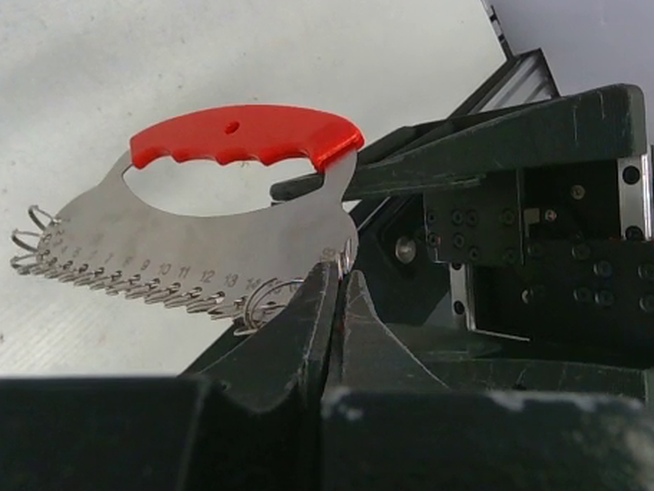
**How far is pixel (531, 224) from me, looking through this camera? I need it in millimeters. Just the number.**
191

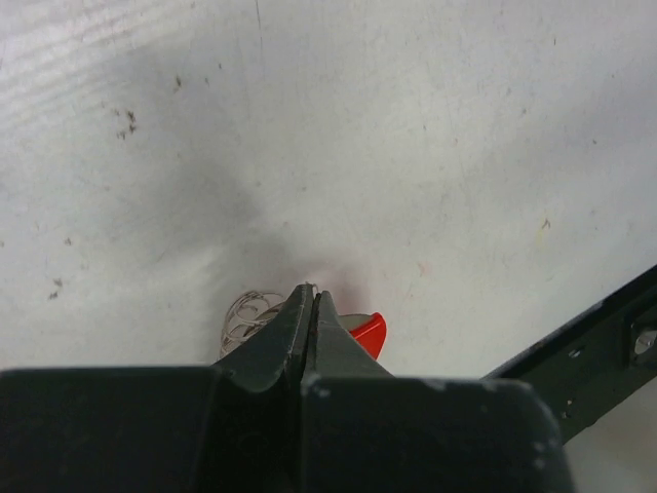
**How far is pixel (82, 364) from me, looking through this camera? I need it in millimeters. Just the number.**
192

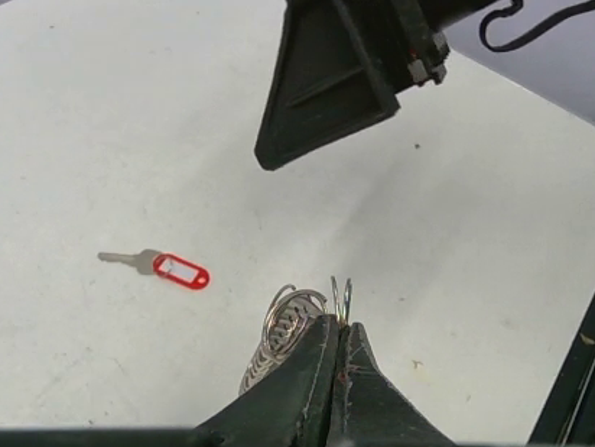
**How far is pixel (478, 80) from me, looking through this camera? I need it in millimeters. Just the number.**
705

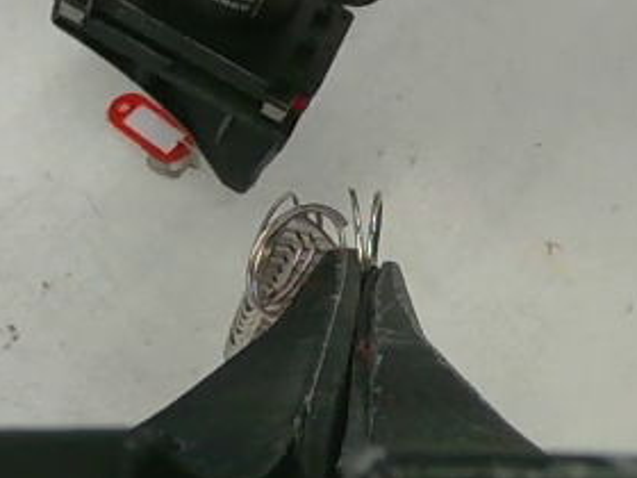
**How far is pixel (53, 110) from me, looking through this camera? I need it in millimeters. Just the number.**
462

